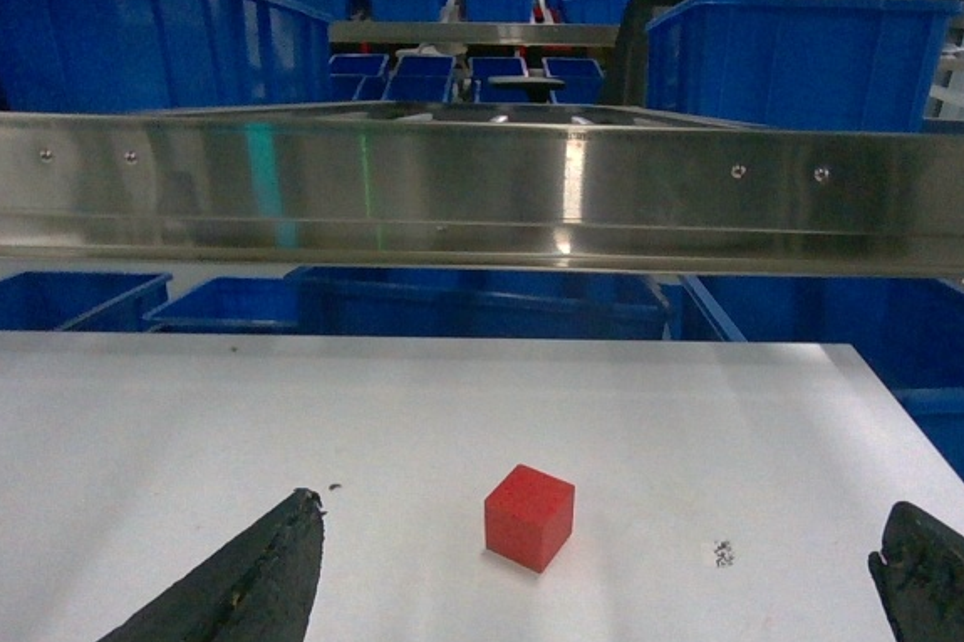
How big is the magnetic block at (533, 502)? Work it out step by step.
True size ≈ 4.8 cm
Edge pixels: (509, 558), (547, 473)
Apparent size = sqrt((547 - 509)^2 + (558 - 473)^2) = 93 px
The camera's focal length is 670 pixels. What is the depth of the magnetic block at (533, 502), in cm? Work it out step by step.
Distance = focal length * true size / apparent size = 670 * 4.8 / 93 = 34.6 cm
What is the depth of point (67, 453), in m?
0.421
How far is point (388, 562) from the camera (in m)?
0.348
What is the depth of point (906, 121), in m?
0.912
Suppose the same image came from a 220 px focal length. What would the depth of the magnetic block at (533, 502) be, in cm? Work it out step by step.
Distance = focal length * true size / apparent size = 220 * 4.8 / 93 = 11.4 cm
